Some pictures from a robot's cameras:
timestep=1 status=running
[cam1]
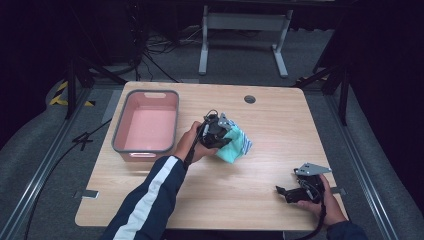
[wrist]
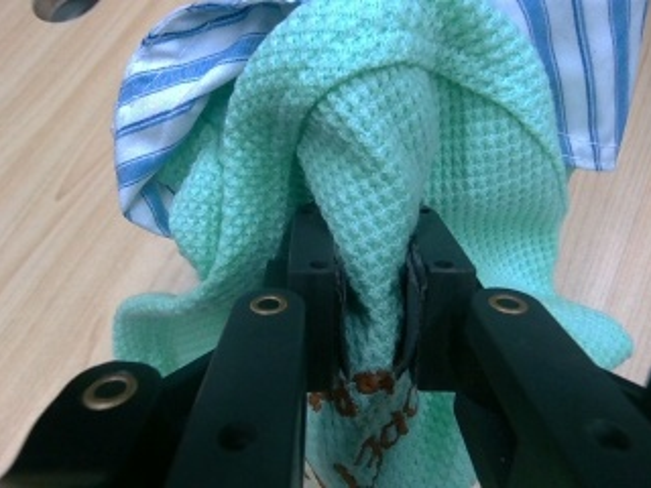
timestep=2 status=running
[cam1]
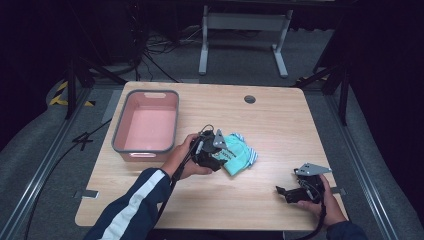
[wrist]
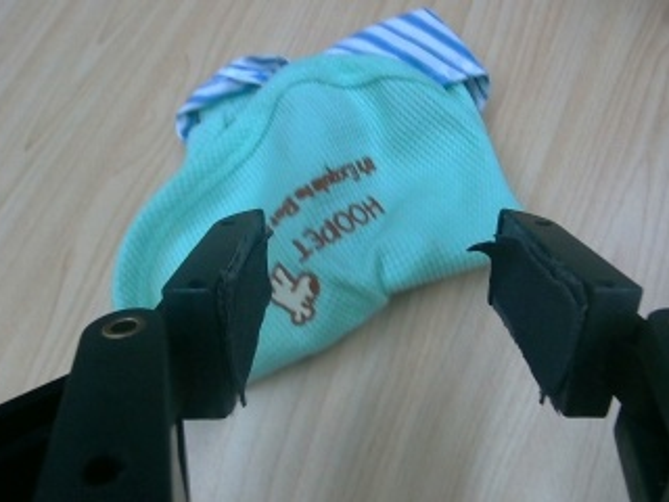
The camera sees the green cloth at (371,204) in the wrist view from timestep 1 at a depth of nine centimetres.
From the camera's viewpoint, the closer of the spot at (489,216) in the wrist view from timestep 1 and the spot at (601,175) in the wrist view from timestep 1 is the spot at (489,216) in the wrist view from timestep 1.
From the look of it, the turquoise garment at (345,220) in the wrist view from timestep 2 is seventeen centimetres from the camera.
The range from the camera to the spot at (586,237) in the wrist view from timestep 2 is eighteen centimetres.
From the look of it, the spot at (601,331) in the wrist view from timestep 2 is seven centimetres from the camera.
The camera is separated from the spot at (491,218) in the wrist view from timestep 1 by eleven centimetres.
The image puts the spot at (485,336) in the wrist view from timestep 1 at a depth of seven centimetres.
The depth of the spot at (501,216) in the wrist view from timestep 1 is eleven centimetres.
